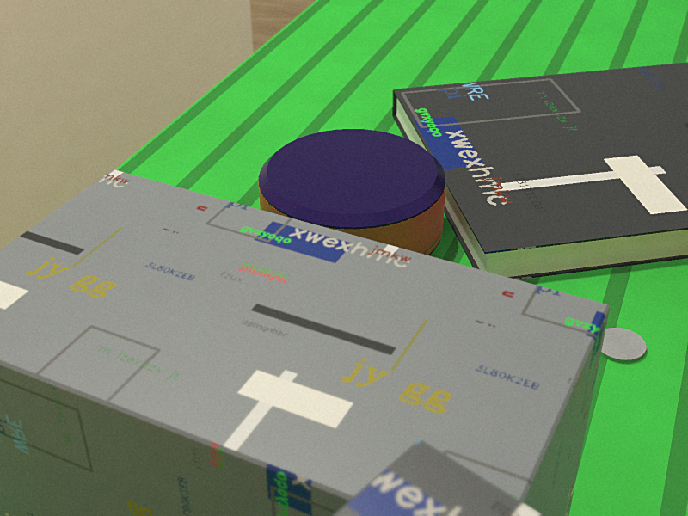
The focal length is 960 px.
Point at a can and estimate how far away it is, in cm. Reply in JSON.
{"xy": [359, 187], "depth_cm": 41.8}
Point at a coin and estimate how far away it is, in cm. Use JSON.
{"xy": [623, 346], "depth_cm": 38.1}
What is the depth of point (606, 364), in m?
0.38
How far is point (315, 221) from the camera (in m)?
0.40
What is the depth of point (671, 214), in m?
0.43
